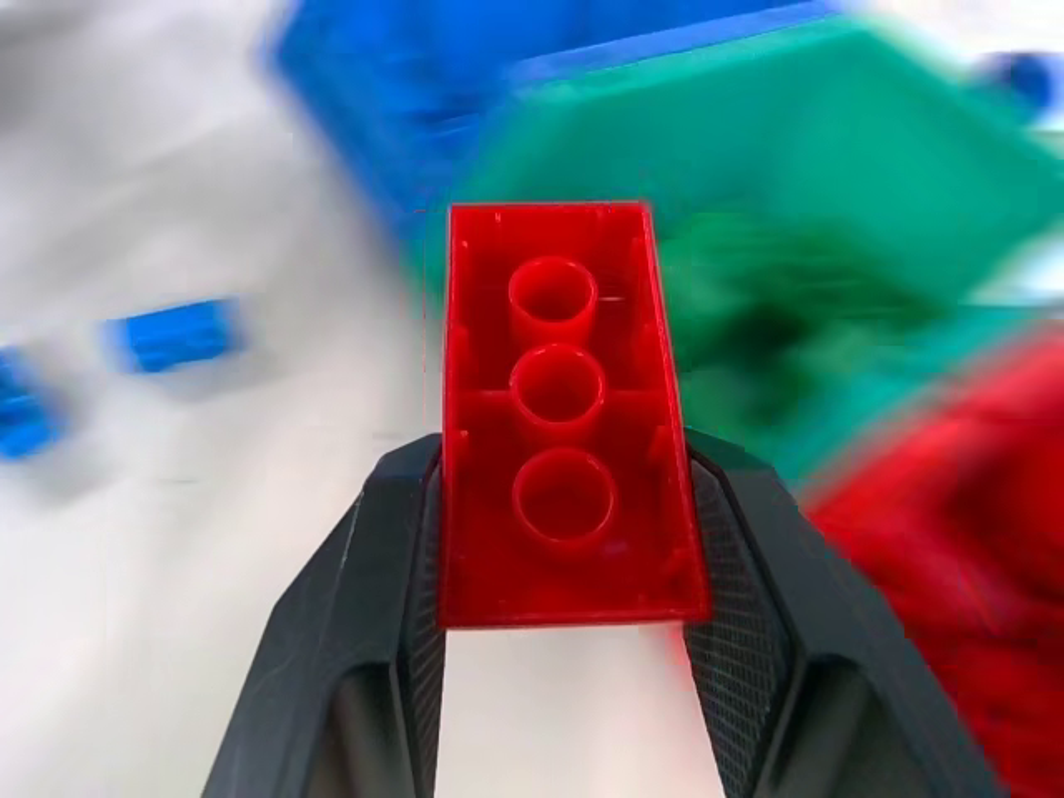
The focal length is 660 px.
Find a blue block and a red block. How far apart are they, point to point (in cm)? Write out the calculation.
Blue block: pixel (168, 339), depth ≈ 19.4 cm
Red block: pixel (571, 527), depth ≈ 8.7 cm
Difference in the image plane ≈ 11.6 cm
Depth difference = 19.4 − 8.7 = 10.7 cm
Distance = √(difference in the image plane² + depth difference²) = √(11.6² + 10.7²) = 15.8 cm
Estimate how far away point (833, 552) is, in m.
0.065
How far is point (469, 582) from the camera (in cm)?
8.1
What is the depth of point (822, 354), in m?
0.197
